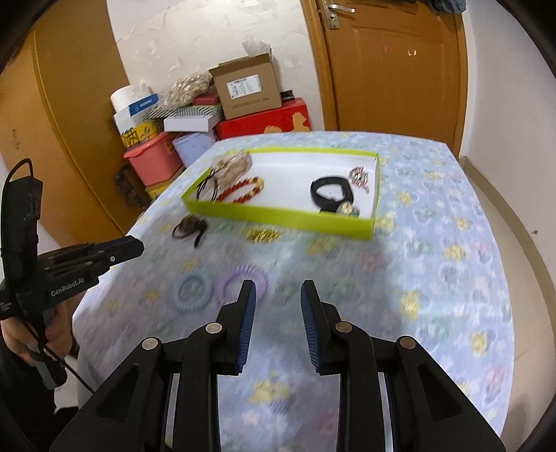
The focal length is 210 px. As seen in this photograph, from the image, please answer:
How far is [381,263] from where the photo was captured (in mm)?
198

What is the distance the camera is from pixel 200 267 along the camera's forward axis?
0.803 ft

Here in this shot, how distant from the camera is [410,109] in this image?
0.807 metres

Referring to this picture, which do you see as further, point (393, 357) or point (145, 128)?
point (145, 128)

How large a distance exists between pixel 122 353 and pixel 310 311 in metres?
0.240

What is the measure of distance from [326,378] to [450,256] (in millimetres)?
181

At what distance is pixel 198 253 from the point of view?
0.261 meters

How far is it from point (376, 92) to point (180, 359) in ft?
3.718

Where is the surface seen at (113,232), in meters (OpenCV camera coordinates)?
(-0.708, -0.002, 0.728)

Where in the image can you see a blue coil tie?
[193, 290]

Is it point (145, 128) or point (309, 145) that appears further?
point (145, 128)

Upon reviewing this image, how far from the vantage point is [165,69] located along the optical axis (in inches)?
28.41

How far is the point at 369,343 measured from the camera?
65 millimetres

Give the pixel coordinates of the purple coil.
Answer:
[244,274]

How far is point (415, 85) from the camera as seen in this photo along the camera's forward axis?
70.4 centimetres

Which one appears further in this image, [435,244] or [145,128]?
[145,128]

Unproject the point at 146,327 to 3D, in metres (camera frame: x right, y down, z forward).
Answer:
(-0.151, 0.109, 0.197)

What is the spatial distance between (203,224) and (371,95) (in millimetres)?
988

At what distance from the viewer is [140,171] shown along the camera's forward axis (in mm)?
816
